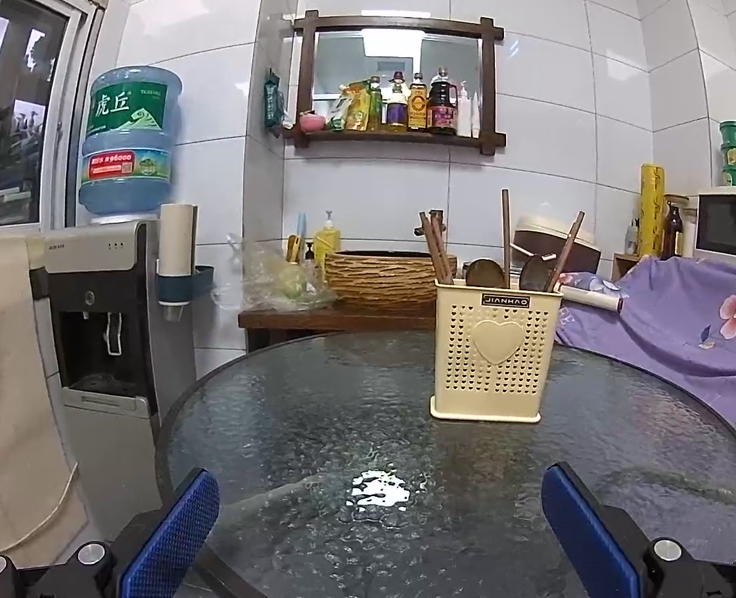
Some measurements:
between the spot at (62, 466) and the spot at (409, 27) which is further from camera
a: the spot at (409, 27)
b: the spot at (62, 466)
a
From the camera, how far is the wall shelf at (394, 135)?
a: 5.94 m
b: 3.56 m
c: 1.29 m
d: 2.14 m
c
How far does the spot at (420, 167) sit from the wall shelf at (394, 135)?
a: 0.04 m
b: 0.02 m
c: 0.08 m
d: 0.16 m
d
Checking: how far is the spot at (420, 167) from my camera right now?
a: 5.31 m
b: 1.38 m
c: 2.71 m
b
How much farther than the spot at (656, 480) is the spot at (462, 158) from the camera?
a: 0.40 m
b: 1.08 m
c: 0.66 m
b
